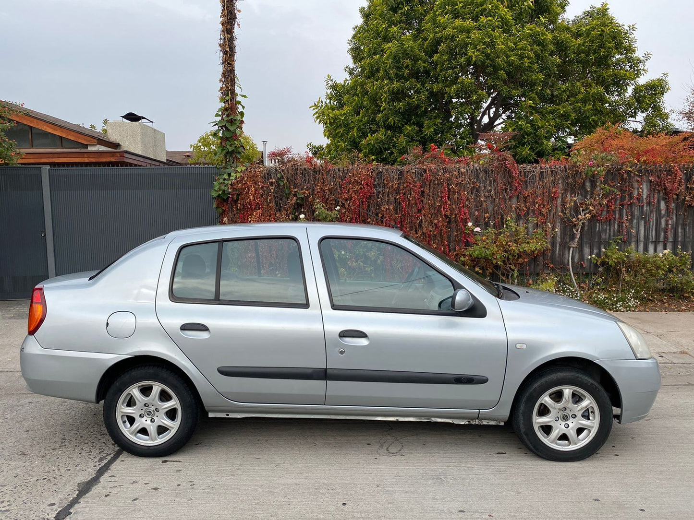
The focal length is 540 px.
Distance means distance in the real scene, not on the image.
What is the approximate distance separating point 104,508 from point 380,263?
2.24 metres

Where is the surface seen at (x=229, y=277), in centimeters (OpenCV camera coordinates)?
(-82, 13, 376)

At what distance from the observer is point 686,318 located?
25.8 feet

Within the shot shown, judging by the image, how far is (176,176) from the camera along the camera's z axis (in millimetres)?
9031

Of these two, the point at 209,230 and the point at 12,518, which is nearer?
the point at 12,518

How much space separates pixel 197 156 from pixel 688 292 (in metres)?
21.6

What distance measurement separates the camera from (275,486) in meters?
3.35

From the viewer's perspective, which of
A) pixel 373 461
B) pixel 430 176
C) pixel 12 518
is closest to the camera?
pixel 12 518

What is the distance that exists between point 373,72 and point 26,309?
1215cm

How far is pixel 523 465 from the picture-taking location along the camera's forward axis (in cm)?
363

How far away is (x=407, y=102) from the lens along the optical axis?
628 inches

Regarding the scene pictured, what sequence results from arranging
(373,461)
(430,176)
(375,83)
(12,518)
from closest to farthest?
(12,518)
(373,461)
(430,176)
(375,83)

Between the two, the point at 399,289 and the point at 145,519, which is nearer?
the point at 145,519

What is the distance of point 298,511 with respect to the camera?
306cm

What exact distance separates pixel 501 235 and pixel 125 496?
679 cm

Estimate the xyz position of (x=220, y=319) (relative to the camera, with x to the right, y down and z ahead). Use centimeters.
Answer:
(-85, 40, 362)

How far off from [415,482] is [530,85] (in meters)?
15.1

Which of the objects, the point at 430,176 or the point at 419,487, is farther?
the point at 430,176

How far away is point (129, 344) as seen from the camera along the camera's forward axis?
3.59 m

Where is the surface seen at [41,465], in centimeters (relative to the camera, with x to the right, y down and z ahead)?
(-206, 139, 365)

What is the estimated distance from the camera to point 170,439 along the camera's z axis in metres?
3.70

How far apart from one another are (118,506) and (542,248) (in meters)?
7.20

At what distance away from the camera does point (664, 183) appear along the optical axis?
873 cm
